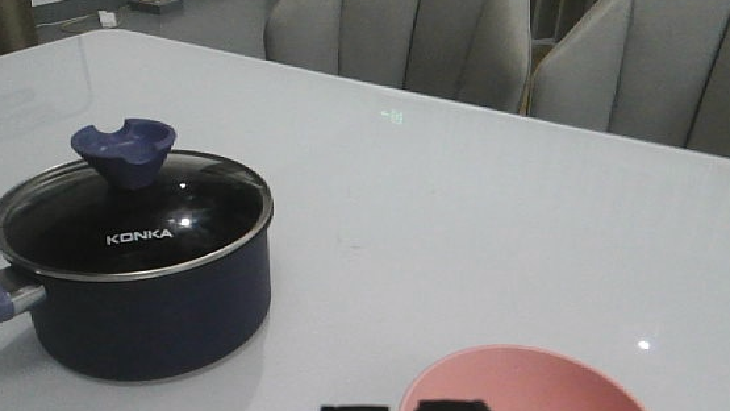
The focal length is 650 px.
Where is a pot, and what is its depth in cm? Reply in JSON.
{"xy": [133, 245], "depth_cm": 37.8}
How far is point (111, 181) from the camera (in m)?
0.405
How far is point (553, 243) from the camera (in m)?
0.595
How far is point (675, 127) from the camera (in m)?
1.038
